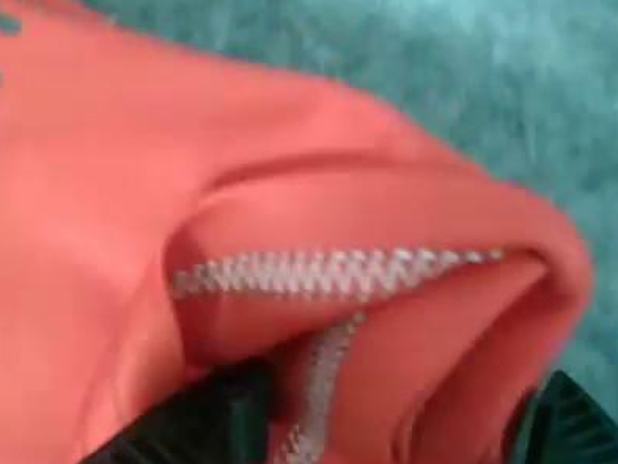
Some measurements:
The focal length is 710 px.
The camera is separated from the spot at column 327, row 280 by 96 mm.
The range from the camera to the spot at column 481, row 30 is 110 mm.
The camera's distance to the spot at column 353, row 51 comes out to 111 mm.
From the look of it, the spot at column 555, row 401 is 109 mm from the camera.
From the viewpoint of this photo, the spot at column 403, row 288 is 95 mm away.
